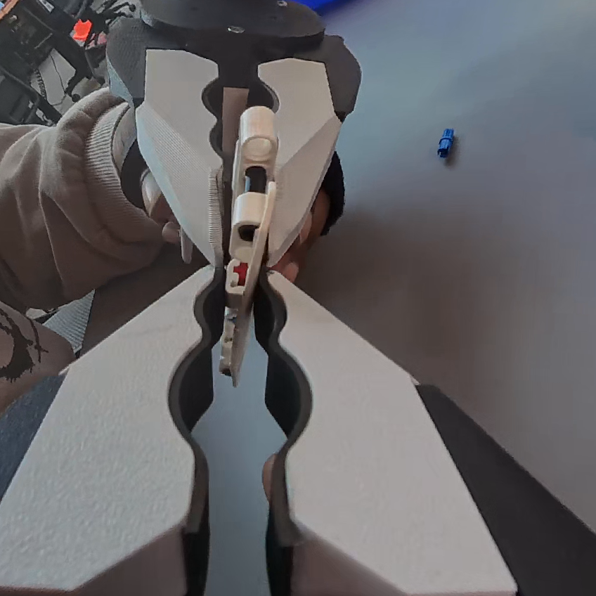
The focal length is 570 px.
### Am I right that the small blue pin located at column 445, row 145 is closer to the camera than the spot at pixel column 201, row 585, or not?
no

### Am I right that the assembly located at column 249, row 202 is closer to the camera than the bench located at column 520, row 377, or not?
yes

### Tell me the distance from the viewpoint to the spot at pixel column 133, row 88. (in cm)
17.6 centimeters

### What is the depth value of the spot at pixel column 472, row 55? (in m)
0.295 meters

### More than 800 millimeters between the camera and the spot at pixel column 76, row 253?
no

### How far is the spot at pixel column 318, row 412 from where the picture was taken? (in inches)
3.5 inches

